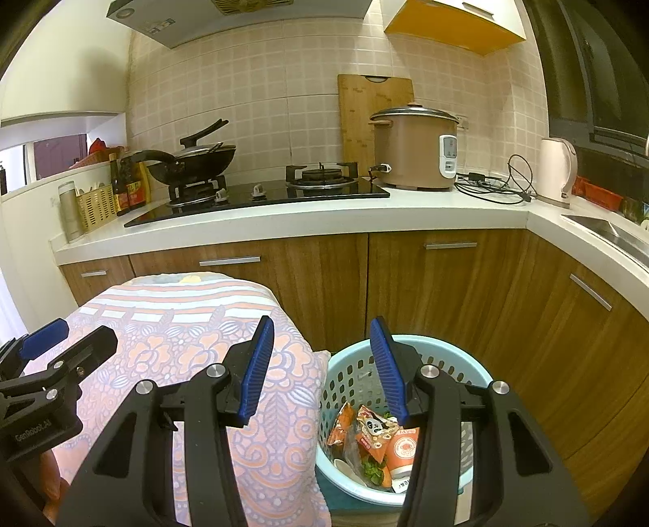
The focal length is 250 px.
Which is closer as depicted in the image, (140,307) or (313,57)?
(140,307)

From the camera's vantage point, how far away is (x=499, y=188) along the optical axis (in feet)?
2.228

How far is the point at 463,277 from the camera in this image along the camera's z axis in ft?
1.884

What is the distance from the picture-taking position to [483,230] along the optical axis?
515 millimetres

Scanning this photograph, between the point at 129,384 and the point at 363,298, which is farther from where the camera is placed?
the point at 363,298

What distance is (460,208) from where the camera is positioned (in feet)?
1.580

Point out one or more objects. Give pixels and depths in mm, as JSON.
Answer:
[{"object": "trash", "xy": [375, 439], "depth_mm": 334}, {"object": "cloth-covered table", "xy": [194, 345], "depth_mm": 304}, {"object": "pale blue laundry-style basket", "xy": [454, 360], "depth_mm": 335}, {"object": "wooden cabinets", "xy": [466, 292], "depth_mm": 598}]

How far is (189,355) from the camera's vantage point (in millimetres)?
288

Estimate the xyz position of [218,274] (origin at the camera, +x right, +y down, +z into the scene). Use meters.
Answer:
(-0.216, 0.022, 0.482)

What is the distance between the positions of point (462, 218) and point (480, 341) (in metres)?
0.468

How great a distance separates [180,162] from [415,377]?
72.8 centimetres

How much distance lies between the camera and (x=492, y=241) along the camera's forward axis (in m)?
0.530

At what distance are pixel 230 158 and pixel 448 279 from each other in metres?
0.738

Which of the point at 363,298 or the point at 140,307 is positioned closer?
the point at 140,307

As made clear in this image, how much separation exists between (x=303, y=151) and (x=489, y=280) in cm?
83.2

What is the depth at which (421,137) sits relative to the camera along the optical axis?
22.43 inches

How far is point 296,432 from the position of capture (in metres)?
0.205

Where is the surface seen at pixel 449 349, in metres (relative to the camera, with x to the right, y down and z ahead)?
(0.198, 0.135, 0.342)
